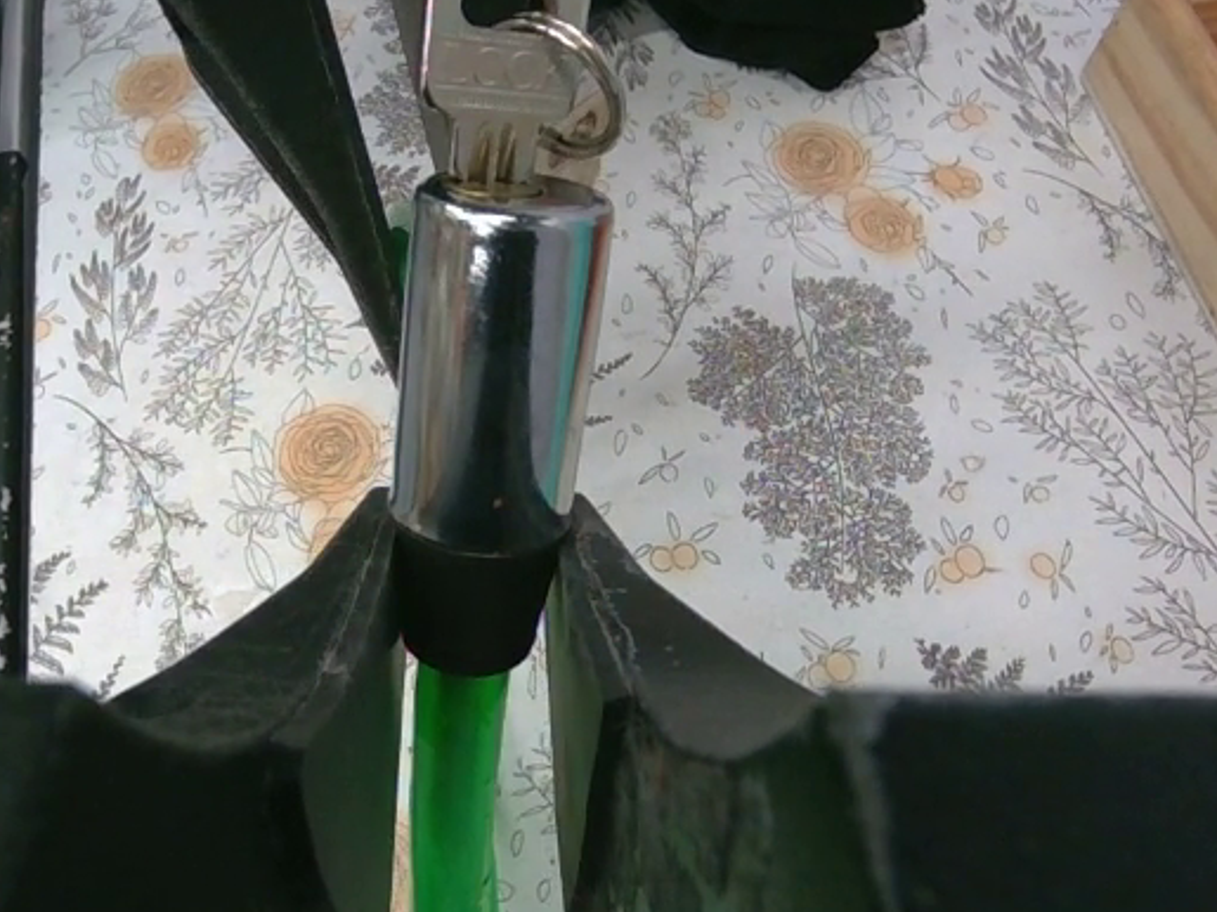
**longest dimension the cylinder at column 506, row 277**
4.1cm.

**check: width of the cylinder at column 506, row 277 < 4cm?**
Yes.

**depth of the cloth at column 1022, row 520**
35.0cm.

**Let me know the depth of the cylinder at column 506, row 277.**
10.2cm.

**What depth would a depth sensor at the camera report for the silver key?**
10.1cm.

